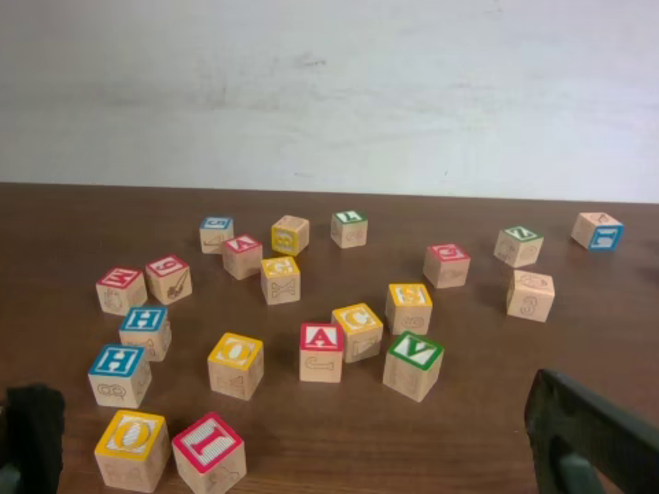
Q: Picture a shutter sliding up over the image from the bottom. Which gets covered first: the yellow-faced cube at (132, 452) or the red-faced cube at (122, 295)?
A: the yellow-faced cube
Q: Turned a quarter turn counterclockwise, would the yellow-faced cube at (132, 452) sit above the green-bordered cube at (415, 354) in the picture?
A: no
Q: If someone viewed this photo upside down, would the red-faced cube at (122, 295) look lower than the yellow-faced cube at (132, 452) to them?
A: yes
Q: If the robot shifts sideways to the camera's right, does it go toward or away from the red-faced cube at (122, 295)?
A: away from
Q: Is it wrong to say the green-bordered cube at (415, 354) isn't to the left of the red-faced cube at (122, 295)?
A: no
